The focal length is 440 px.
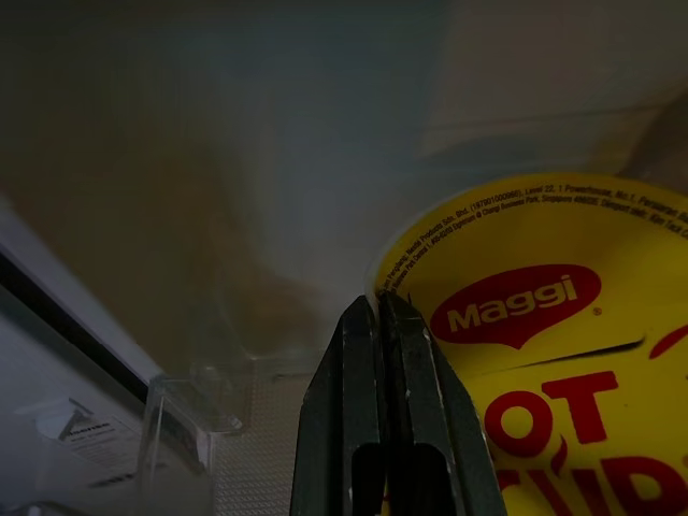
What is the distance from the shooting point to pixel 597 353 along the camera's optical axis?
10.4cm

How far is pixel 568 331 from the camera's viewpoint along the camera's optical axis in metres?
0.106

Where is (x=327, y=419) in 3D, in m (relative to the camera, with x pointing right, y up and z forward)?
(-0.003, -0.026, 0.070)

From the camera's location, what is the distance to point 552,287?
106 millimetres

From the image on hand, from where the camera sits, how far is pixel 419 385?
0.073 metres

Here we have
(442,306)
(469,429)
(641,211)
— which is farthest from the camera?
(442,306)

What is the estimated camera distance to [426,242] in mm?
109

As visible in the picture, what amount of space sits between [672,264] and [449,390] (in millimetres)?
66

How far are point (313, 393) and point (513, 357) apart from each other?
0.057 meters

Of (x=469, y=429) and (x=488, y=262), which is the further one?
(x=488, y=262)

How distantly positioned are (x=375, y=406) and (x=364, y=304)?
0.029 meters

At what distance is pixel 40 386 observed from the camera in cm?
21.7

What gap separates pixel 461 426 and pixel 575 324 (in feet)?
0.177

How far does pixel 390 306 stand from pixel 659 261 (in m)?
0.064

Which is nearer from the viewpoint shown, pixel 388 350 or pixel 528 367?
pixel 388 350

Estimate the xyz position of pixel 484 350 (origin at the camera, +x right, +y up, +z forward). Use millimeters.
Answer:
(34, -23, 108)

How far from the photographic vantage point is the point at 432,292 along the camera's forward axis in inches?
4.36

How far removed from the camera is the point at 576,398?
10.3 cm

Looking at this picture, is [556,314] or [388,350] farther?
[556,314]

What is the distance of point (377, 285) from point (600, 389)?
0.190 feet

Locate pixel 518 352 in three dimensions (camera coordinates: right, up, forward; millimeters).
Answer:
(42, -23, 107)

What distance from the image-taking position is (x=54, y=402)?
23.2 cm

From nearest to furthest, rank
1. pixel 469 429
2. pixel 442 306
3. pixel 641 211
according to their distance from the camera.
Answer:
pixel 469 429, pixel 641 211, pixel 442 306
